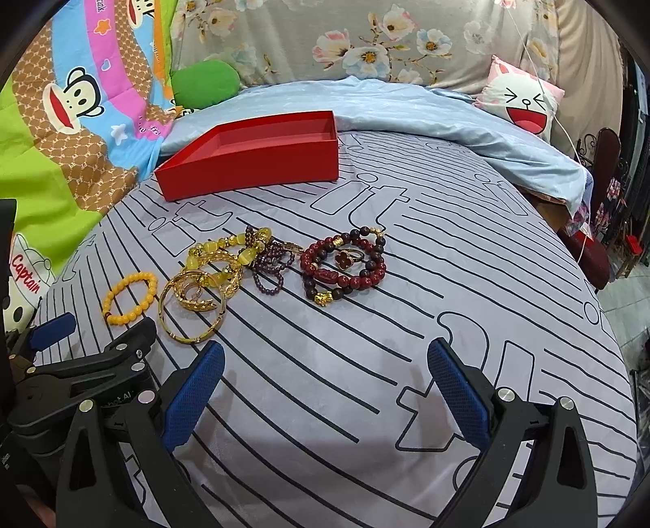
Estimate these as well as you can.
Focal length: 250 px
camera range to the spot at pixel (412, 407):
11.3 cm
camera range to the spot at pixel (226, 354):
14.2 cm
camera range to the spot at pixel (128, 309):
16.7 cm
